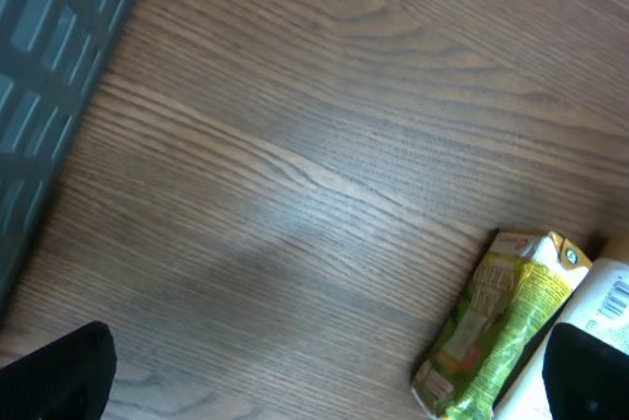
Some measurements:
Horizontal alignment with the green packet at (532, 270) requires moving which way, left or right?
Right
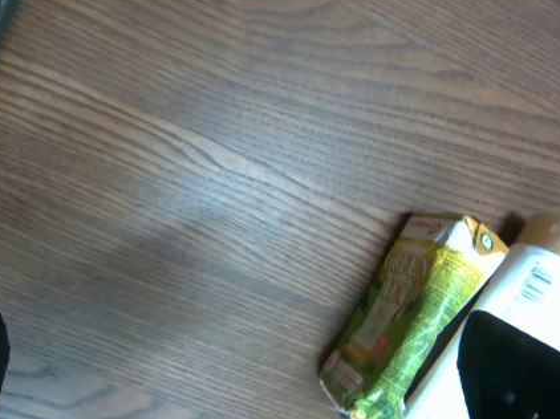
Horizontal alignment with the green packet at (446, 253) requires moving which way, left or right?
Right
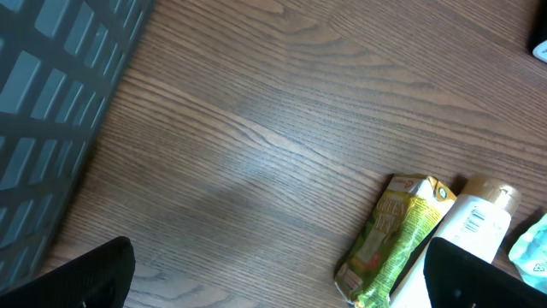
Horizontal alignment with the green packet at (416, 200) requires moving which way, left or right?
Right
